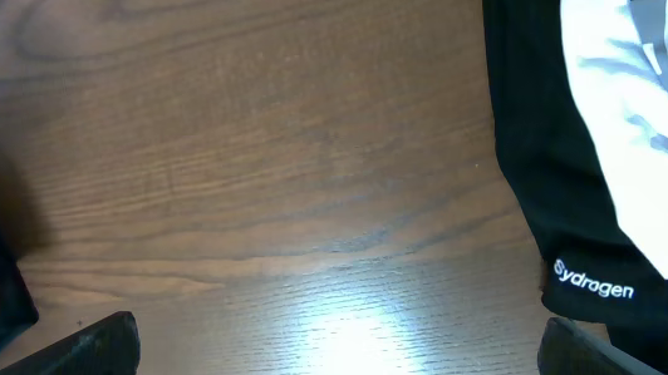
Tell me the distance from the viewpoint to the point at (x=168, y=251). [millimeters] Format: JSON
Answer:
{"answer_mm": 353}
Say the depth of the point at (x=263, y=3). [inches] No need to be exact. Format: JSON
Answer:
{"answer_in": 12}
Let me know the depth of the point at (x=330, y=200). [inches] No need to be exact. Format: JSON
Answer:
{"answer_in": 12}
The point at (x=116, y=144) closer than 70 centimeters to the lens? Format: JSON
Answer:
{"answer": true}
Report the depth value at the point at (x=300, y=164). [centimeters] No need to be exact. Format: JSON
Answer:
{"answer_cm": 32}
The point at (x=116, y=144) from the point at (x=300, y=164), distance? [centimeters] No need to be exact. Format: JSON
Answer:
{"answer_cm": 17}
